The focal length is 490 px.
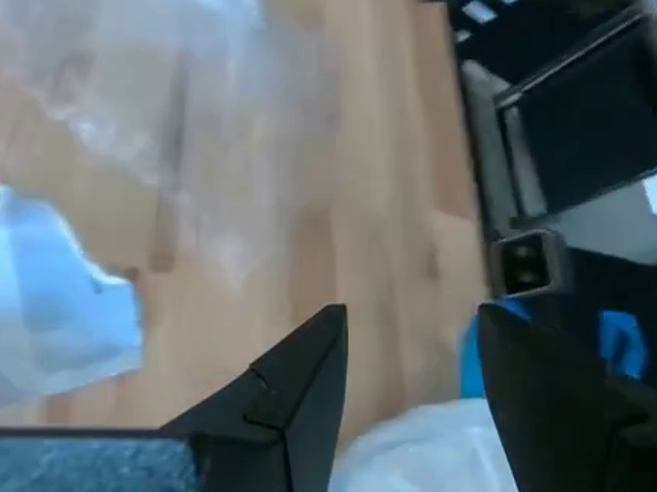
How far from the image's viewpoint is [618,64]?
1.797 meters

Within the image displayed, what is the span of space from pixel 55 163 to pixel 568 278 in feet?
1.007

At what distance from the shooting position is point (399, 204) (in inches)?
12.93

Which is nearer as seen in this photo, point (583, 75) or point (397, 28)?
point (397, 28)

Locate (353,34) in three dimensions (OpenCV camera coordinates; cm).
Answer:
(1.9, -15.5, 35.7)

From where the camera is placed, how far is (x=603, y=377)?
0.222 ft

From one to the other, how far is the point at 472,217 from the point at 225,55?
21.3 centimetres

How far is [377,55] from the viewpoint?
14.48 inches

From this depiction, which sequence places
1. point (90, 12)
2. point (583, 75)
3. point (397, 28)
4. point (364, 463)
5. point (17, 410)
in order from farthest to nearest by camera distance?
point (583, 75) → point (397, 28) → point (90, 12) → point (364, 463) → point (17, 410)

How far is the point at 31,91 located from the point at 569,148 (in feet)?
6.875

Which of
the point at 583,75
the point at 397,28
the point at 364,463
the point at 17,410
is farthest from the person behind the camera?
the point at 583,75

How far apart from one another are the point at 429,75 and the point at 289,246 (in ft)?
0.736

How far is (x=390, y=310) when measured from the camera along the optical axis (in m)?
0.294

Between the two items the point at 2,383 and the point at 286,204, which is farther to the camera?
the point at 286,204

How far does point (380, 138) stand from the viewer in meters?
0.338

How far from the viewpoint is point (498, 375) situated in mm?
88

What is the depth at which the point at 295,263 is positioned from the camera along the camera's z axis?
264 millimetres

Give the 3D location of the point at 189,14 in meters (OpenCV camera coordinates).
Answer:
(-0.076, -0.127, 0.272)

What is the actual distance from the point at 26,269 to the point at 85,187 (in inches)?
1.64

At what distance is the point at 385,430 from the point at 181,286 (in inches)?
4.41

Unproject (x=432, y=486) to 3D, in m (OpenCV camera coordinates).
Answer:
(0.045, 0.103, 0.208)

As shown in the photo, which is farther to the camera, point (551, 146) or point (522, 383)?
point (551, 146)

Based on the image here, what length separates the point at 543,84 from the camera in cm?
204.2
